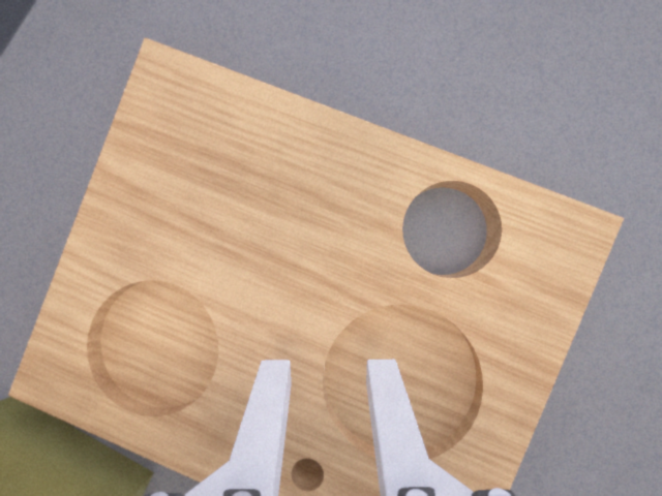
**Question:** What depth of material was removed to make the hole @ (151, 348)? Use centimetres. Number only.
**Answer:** 0.7

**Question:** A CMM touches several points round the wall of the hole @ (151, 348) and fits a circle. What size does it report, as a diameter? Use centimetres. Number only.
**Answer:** 4.8

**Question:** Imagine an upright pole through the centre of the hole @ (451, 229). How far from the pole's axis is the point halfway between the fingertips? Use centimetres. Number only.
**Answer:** 5.7

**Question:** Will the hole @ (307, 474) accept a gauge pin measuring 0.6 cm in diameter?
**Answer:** yes

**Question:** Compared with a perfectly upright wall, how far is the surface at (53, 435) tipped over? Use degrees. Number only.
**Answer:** 0

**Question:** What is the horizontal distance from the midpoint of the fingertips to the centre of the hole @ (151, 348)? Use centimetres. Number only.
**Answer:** 6.3

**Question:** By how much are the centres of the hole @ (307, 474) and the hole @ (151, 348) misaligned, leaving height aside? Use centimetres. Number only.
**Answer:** 6.9

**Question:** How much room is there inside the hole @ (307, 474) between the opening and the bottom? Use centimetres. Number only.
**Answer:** 1.3

